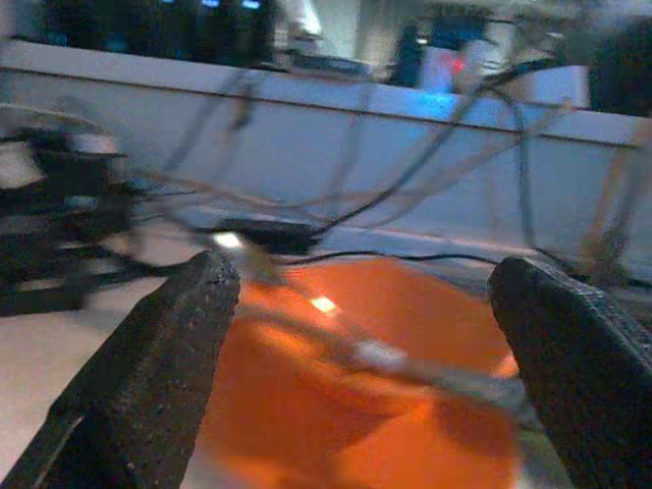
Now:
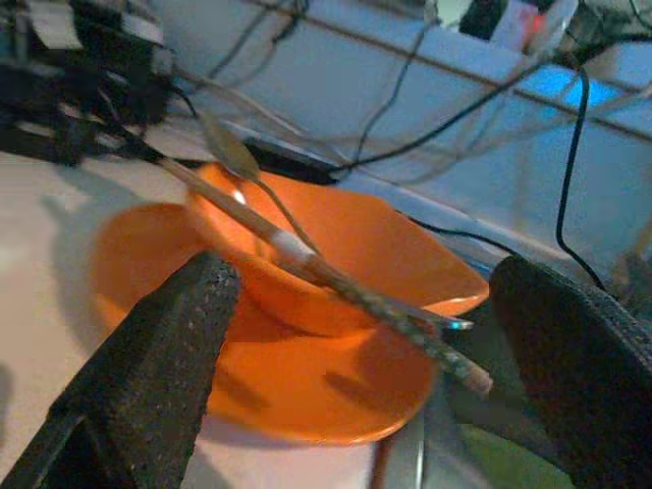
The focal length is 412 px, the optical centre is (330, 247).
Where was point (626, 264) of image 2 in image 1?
[586, 245]
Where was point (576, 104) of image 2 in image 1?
[512, 126]
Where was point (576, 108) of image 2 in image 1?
[516, 129]
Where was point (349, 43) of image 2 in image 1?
[301, 113]
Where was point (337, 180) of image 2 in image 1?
[319, 240]
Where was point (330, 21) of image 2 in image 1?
[279, 98]
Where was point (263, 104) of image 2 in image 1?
[230, 185]
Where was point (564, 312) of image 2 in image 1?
on the gripper
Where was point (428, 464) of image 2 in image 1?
out of view
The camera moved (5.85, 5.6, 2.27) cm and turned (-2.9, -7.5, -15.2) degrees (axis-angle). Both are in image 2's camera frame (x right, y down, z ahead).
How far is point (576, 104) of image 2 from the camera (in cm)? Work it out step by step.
Same point in image 1: (512, 126)
Lens distortion: small
With the camera's turn undone = (512, 126) rotated by (2.9, 7.5, 15.2) degrees = (615, 158)
Parallax in y = 158 - 104 = 54 px
Pixels from centre = 158 - 247 = -89 px
Depth = (focal length * move down - pixels from centre * move ahead) / parallax = (412 * 5.6 - (-89) * 2.27) / 54 = (2307.2 - (-202.03)) / 54 = 2509.23 / 54 = 46.5 cm
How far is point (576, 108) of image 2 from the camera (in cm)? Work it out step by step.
Same point in image 1: (516, 129)
Lens distortion: small
With the camera's turn undone = (516, 129) rotated by (2.9, 7.5, 15.2) degrees = (619, 162)
Parallax in y = 162 - 108 = 54 px
Pixels from centre = 162 - 247 = -85 px
Depth = (focal length * move down - pixels from centre * move ahead) / parallax = (412 * 5.6 - (-85) * 2.27) / 54 = (2307.2 - (-192.95)) / 54 = 2500.15 / 54 = 46.3 cm
